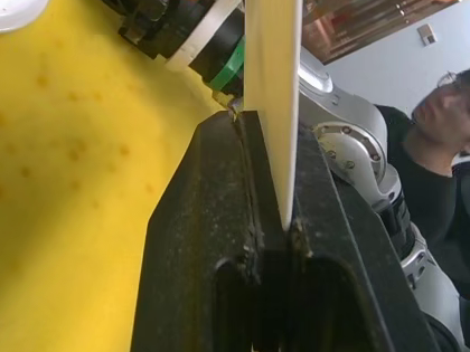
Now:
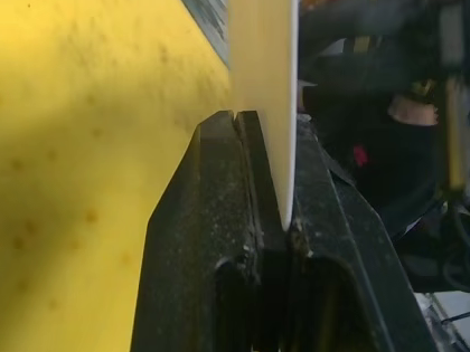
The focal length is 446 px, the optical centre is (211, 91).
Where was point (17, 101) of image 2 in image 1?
[76, 49]
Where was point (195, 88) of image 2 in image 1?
hidden
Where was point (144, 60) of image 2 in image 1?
hidden
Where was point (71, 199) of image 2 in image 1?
[110, 133]
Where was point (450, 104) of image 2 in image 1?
moved
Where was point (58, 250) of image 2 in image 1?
[100, 168]
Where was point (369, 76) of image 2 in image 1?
moved
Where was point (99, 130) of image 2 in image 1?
[133, 85]
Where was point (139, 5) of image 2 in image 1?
out of view
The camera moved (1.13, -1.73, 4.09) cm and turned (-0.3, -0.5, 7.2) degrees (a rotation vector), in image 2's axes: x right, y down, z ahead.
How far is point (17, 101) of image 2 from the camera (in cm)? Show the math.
Match in image 1: (76, 49)
Lens distortion: small
Without the rotation = (76, 49) rotated by (0.3, 0.5, -7.2) degrees = (76, 64)
Parallax in x = 76 - 17 = 59 px
Pixels from centre = 76 - 211 = -135 px
Depth = (focal length * move right - pixels from centre * move ahead) / parallax = (446 * 1.13 - (-135) * 4.09) / 59 = (503.98 - (-552.15)) / 59 = 1056.13 / 59 = 17.9 cm
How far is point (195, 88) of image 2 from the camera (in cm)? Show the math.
Match in image 1: hidden, so can't triangulate
Depth by eye ~ 32.9 cm
